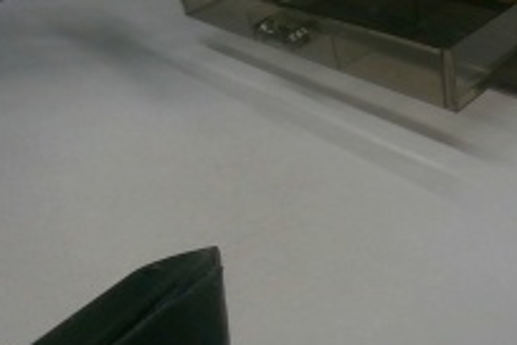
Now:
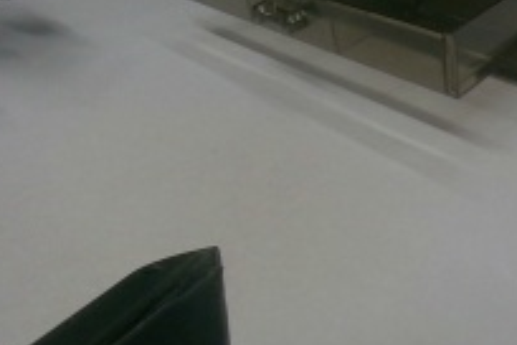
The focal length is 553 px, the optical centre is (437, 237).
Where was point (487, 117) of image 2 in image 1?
[487, 130]
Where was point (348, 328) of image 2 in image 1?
[349, 340]
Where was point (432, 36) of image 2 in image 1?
[430, 51]
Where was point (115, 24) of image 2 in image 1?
[120, 43]
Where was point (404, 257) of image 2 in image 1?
[404, 269]
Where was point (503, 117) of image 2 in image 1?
[502, 129]
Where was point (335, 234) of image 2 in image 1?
[337, 247]
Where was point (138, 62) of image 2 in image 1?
[142, 80]
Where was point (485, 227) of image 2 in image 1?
[485, 238]
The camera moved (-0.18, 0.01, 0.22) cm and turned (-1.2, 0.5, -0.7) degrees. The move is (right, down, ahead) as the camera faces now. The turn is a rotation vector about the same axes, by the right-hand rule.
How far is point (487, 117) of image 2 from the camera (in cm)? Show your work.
Same point in image 1: (487, 130)
Lens distortion: small
Without the rotation = (487, 130) rotated by (1.2, -0.5, 0.7) degrees = (484, 119)
Disparity in x = 484 - 487 = -3 px, too small to triangulate
Depth ≈ 29.3 cm
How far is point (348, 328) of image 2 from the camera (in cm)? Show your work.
Same point in image 1: (349, 340)
Lens distortion: small
Without the rotation = (349, 340) rotated by (1.2, -0.5, 0.7) degrees = (343, 327)
Disparity in x = 343 - 348 = -5 px, too small to triangulate
Depth ≈ 18.4 cm
